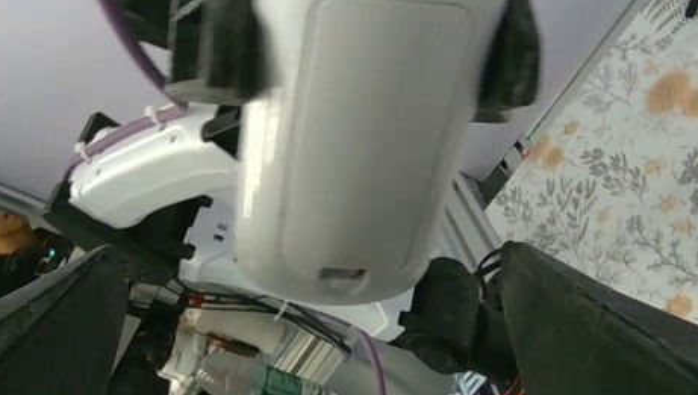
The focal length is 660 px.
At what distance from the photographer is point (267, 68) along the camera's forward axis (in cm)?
12.4

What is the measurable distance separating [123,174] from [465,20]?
0.359 meters

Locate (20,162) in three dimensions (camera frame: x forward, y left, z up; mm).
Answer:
(807, 417, 44)

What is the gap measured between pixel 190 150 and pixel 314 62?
278 millimetres

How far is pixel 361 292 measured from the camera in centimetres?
14.9

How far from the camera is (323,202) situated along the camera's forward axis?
0.439 ft

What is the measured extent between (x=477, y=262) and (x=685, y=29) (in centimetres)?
32.5

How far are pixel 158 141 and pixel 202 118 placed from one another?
0.047 meters

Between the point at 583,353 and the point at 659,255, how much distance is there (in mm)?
501

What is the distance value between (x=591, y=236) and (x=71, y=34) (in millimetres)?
604

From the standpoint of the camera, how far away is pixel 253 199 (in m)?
0.138

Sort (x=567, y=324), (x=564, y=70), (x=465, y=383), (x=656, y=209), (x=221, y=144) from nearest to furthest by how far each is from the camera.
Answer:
(x=567, y=324), (x=221, y=144), (x=656, y=209), (x=465, y=383), (x=564, y=70)

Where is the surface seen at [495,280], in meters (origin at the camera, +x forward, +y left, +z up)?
(0.709, -0.155, -0.088)

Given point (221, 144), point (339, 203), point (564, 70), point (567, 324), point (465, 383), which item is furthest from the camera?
point (564, 70)

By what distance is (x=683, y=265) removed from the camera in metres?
0.529

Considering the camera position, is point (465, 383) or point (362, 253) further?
point (465, 383)

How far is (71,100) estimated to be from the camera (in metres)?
0.777

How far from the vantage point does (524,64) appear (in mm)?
119

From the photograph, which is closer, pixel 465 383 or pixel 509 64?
pixel 509 64

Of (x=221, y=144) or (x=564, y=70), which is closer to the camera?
(x=221, y=144)

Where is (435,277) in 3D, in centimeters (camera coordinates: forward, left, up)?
(56.9, -7.3, -6.8)

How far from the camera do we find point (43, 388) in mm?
102

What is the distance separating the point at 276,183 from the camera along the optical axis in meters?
0.133
